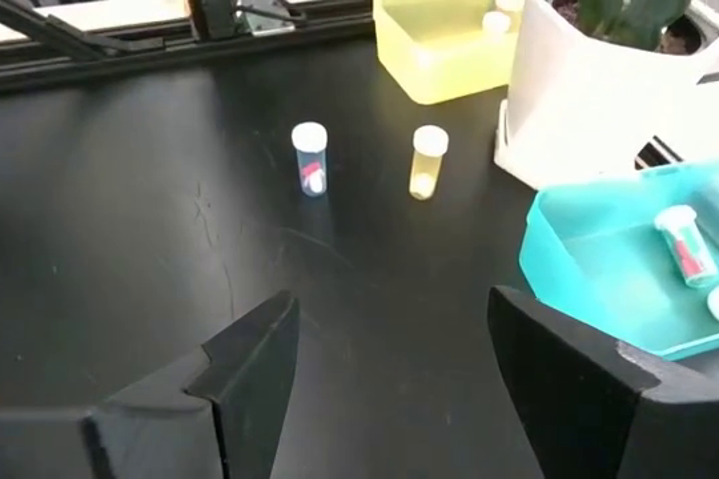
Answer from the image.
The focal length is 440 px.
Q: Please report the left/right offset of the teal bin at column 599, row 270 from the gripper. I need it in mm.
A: right: 174 millimeters
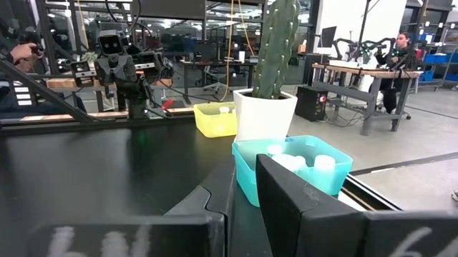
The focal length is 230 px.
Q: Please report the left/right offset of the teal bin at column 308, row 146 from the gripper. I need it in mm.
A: right: 152 millimeters
